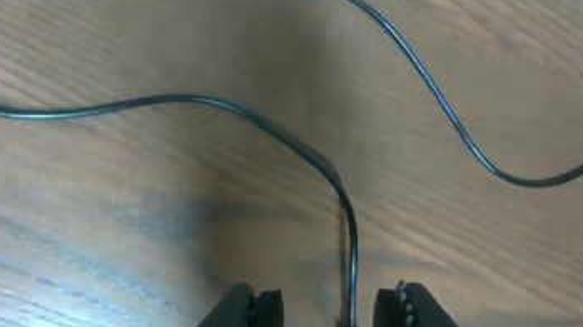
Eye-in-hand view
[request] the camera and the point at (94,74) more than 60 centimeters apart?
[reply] No.
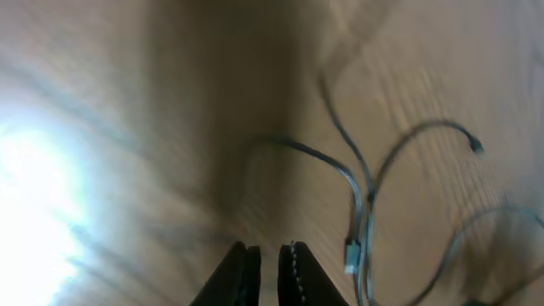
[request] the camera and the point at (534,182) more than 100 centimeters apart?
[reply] No.
